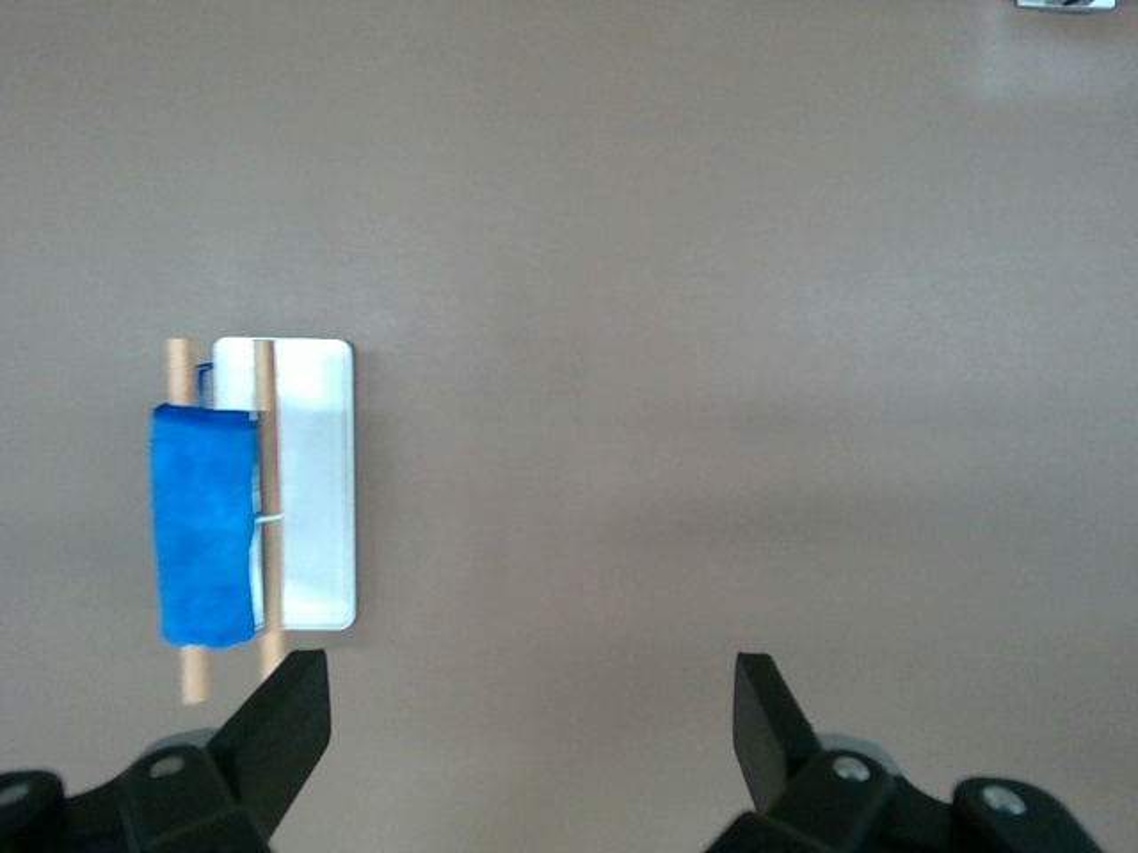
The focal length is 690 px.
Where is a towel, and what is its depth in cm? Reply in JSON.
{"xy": [203, 448], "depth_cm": 42.2}
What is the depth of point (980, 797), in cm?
9.6
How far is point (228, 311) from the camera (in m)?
0.554
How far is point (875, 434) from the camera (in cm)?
59.0
